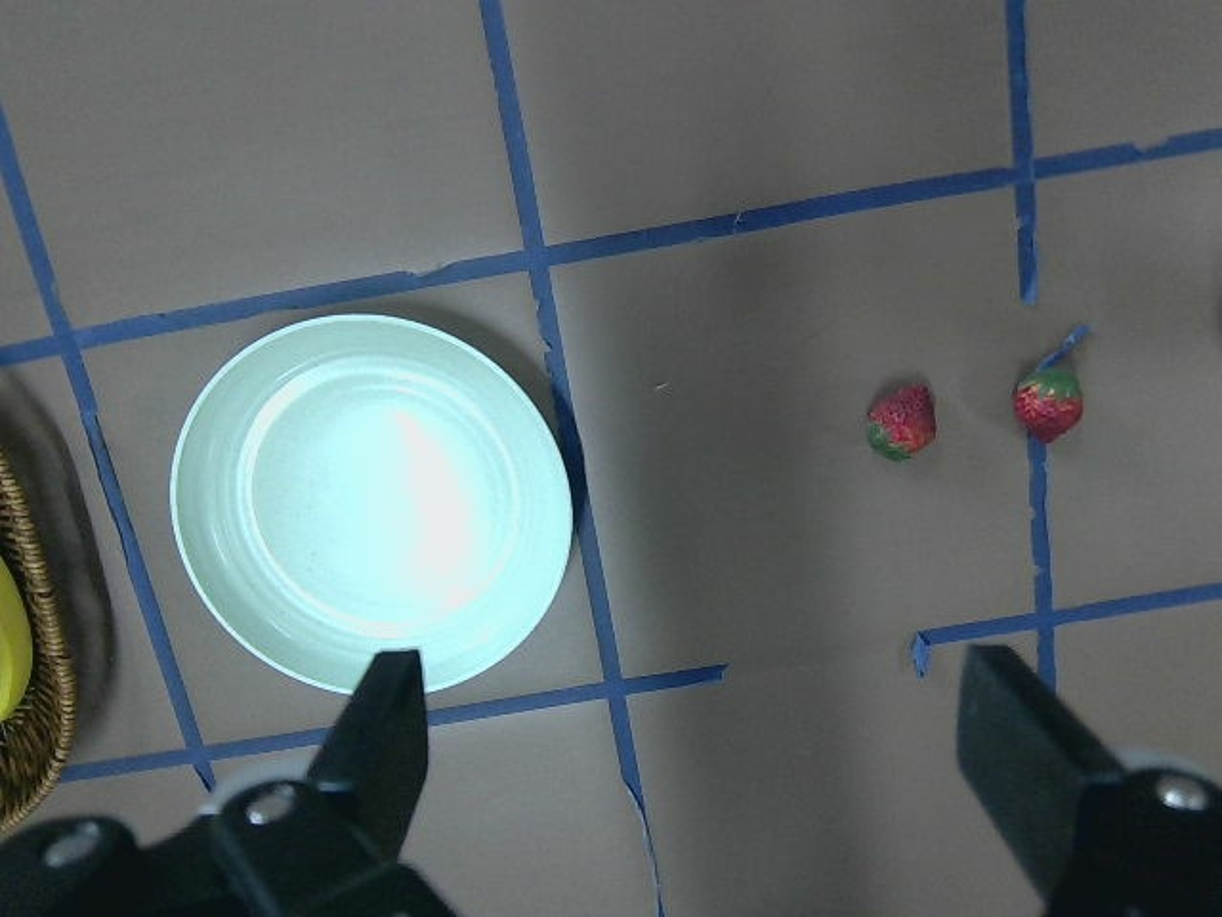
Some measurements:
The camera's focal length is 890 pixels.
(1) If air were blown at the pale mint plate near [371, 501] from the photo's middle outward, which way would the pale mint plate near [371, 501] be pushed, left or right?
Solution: Left.
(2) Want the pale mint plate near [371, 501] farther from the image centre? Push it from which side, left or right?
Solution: Right.
